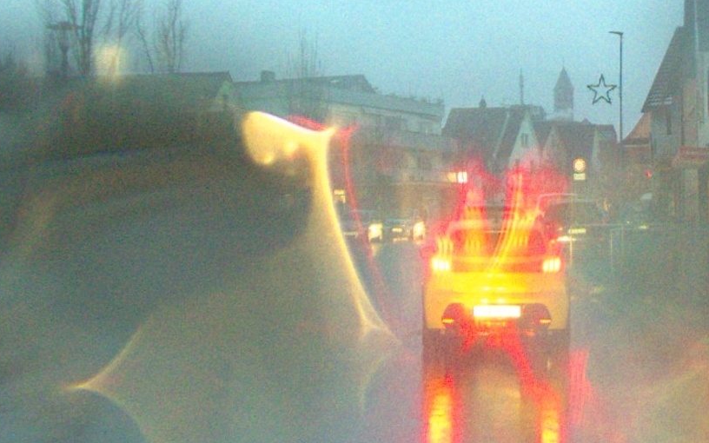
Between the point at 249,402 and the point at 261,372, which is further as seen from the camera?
the point at 261,372

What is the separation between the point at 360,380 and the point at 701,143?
28.2m

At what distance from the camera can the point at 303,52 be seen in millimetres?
55214

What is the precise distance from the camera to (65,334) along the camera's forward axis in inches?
646

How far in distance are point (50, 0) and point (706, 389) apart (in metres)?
13.2

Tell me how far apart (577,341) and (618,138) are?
53654 millimetres

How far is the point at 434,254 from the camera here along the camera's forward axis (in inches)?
703

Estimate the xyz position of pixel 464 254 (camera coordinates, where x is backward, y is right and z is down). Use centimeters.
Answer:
(-1549, 122, 35)

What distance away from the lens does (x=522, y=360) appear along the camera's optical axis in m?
15.2

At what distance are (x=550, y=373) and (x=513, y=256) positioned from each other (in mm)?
1296

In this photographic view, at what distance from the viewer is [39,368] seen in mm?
14156

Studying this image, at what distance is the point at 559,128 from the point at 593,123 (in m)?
1.70

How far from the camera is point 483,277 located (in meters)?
15.4

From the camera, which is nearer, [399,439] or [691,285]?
[399,439]

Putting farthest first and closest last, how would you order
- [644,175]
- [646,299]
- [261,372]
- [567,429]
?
[644,175], [646,299], [567,429], [261,372]

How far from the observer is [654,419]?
1041 cm

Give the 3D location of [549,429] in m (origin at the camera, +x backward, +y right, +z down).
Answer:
(-15.24, 2.13, 2.17)

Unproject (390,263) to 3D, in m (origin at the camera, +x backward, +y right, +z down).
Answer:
(-15.36, 0.40, 0.44)

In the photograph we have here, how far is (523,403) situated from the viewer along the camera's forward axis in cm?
1522

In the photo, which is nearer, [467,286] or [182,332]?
[467,286]

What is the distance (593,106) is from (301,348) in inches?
2095

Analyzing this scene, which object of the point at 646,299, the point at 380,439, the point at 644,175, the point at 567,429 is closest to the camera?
the point at 380,439

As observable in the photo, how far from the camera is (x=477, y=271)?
15.4 meters
